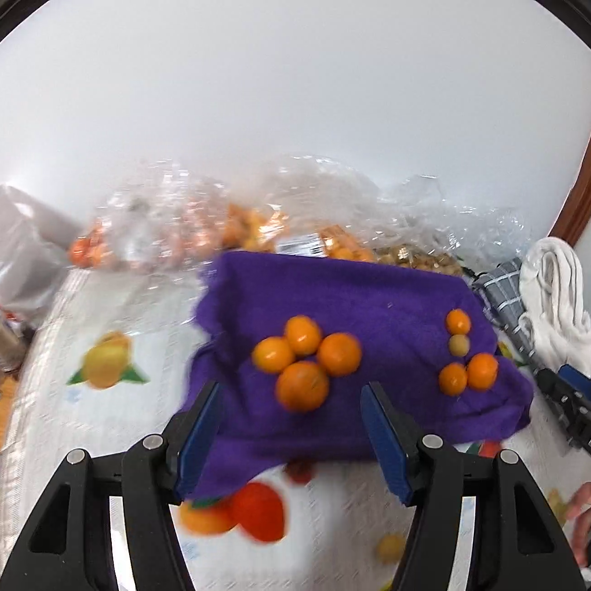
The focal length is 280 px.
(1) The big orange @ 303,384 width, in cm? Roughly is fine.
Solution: About 4 centimetres, judging by the image.
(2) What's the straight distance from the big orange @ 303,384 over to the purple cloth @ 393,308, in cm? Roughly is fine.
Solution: 18 centimetres or so.
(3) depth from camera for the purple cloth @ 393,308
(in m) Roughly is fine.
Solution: About 0.33 metres.
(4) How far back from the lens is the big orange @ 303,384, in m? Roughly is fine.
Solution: 0.21 metres from the camera.
